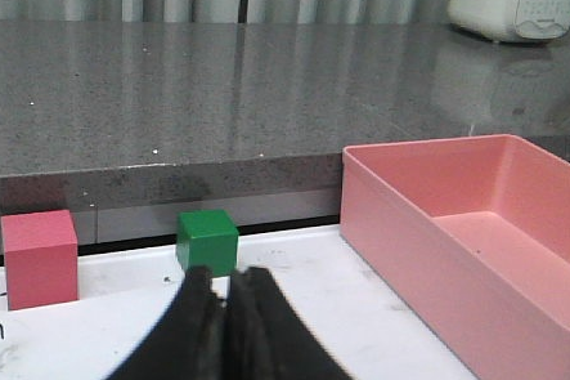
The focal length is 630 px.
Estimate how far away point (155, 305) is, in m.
0.566
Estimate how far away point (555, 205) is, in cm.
70.7
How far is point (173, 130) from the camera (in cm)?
69.5
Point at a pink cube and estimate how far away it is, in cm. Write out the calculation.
Pixel: (41, 238)
Opposite edges: (37, 213), (45, 304)
Apparent size = √((45 − 37)² + (304 − 213)²) = 91 px
Physical size ≈ 8.1 cm
Depth = focal length × physical size ÷ apparent size = 630 × 8.1 ÷ 91 = 56.1 cm
